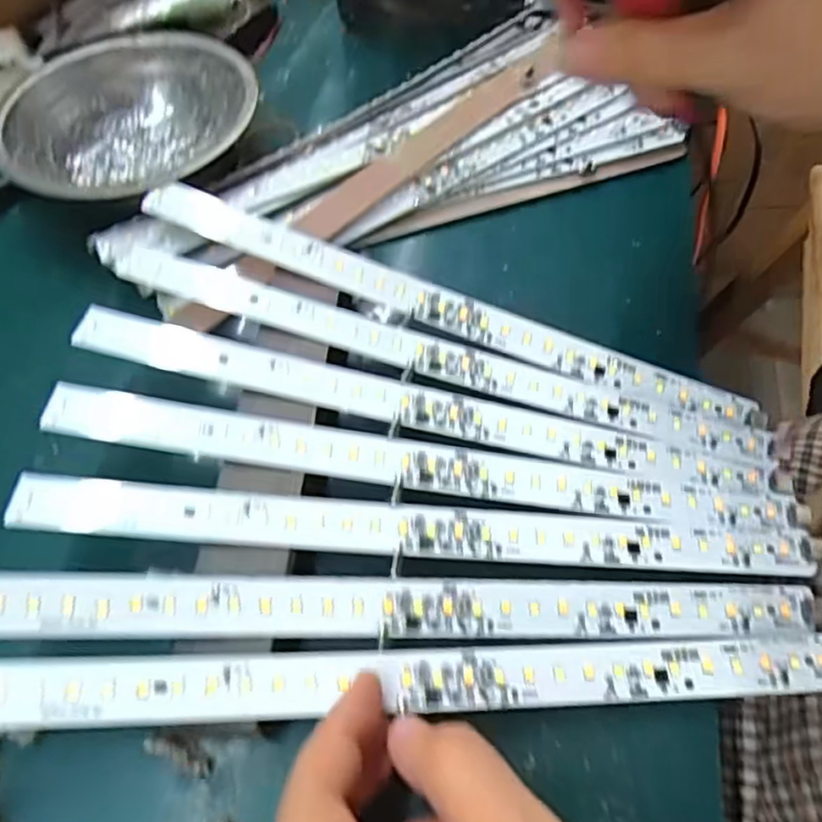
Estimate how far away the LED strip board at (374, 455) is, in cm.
25.5
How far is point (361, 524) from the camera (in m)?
0.242
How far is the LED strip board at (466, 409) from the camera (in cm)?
27.0
